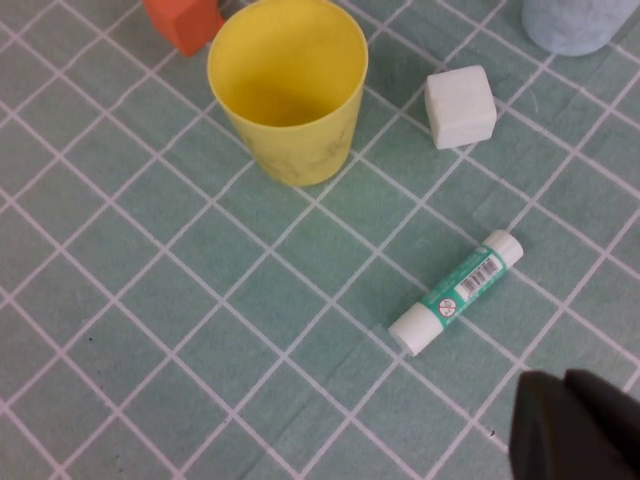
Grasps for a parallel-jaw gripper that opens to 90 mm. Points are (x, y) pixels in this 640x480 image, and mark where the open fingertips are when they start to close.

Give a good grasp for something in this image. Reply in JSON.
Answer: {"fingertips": [[408, 126], [501, 106]]}

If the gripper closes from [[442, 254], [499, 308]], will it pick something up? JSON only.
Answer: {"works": true}

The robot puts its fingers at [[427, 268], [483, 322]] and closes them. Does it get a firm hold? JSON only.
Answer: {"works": true}

